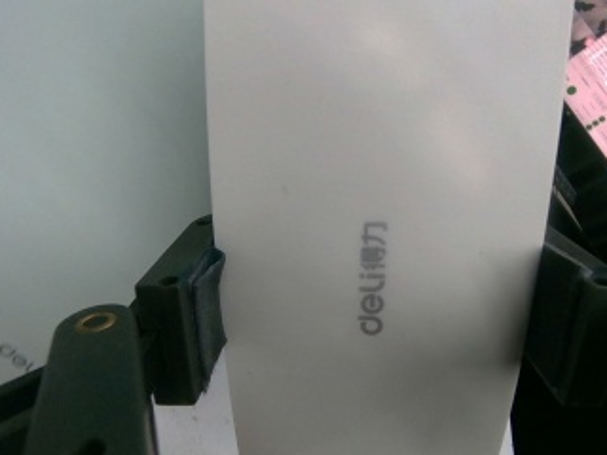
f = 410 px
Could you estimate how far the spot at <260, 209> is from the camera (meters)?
0.082 m
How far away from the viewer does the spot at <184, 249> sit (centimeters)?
8.3 cm
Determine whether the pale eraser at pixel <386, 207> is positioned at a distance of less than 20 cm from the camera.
yes
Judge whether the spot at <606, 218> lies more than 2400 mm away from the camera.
no
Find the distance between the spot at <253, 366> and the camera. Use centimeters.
9.1 cm
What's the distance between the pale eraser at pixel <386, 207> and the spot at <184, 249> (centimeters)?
4.0 cm
